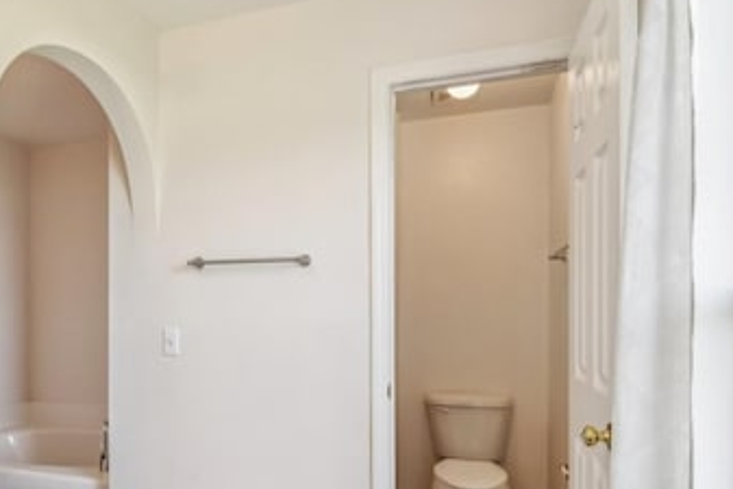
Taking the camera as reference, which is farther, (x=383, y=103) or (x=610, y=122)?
(x=383, y=103)

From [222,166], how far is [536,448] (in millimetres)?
2387

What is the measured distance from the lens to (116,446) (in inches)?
83.8

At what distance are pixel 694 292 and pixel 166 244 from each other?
1728mm

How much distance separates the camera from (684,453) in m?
1.17

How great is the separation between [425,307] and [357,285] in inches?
60.1

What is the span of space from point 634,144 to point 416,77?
1.02m

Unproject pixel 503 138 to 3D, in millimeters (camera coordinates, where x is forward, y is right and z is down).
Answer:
(3573, 716, -568)

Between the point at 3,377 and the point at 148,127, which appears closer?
the point at 148,127

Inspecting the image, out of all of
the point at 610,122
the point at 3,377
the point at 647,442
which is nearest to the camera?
the point at 647,442

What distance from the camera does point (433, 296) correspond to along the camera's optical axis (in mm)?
3564

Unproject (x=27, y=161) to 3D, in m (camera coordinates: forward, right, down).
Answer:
(3.35, -2.18, -0.55)

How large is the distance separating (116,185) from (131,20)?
64 cm

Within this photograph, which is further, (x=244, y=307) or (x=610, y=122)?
(x=244, y=307)

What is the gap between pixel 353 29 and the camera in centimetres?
224

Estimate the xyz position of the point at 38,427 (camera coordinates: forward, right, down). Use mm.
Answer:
(2987, -1994, 1102)

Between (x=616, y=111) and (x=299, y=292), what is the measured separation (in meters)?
1.12

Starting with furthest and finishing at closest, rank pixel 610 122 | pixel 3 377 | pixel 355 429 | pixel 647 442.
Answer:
pixel 3 377 > pixel 355 429 > pixel 610 122 > pixel 647 442

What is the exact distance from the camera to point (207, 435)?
82.7 inches

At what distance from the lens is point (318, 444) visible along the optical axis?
2.05 metres

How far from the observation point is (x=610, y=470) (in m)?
1.31

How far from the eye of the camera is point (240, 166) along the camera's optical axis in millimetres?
2227

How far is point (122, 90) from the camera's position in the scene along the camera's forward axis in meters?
2.04
